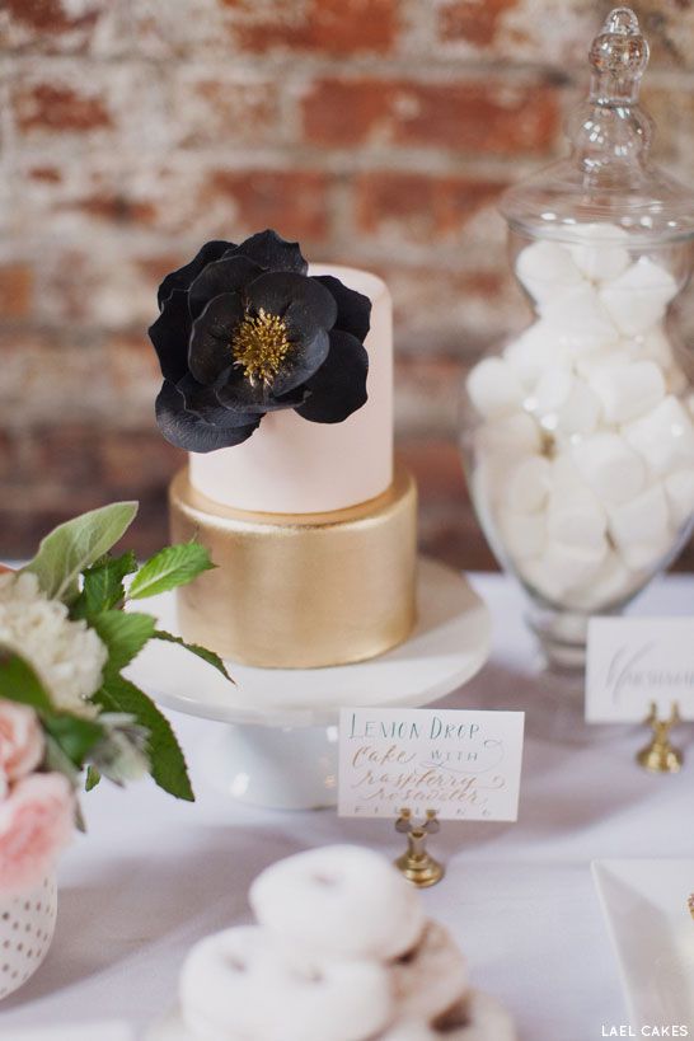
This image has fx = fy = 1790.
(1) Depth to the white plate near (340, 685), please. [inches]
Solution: It's roughly 38.1 in from the lens.
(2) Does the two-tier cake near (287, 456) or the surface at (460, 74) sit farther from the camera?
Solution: The surface at (460, 74), it's more distant.
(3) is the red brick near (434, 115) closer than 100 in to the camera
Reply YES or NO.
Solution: YES.
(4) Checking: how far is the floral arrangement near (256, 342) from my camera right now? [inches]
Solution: Roughly 36.4 in.
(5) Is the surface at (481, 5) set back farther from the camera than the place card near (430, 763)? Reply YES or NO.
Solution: YES.
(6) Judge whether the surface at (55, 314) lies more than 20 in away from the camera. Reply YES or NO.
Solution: YES.
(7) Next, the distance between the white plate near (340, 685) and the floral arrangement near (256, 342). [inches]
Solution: I'd say 7.6 in.
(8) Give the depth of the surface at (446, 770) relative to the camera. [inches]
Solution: 37.0 in or so.
